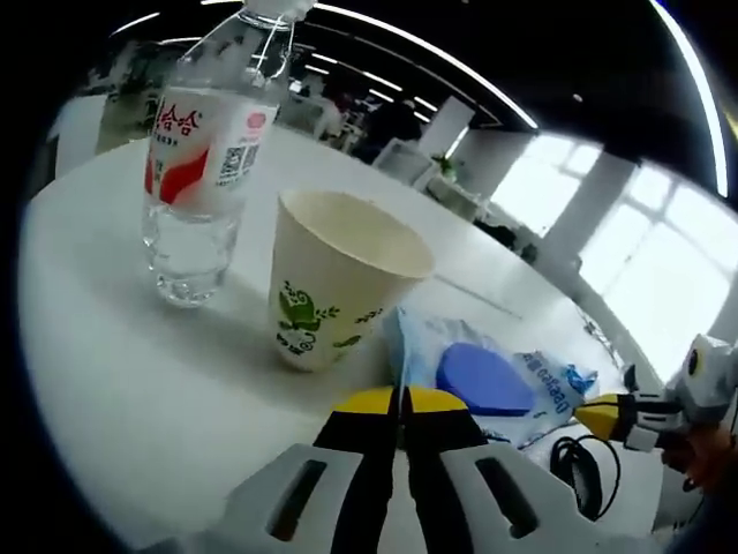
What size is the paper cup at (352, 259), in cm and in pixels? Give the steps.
Real size: about 8.1 cm
Edge pixels: (344, 355), (358, 199)
Size in pixels = sqrt((358 - 344)^2 + (355 - 199)^2) = 157 px
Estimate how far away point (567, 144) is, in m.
2.580
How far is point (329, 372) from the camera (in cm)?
13.0
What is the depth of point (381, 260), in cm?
12.5
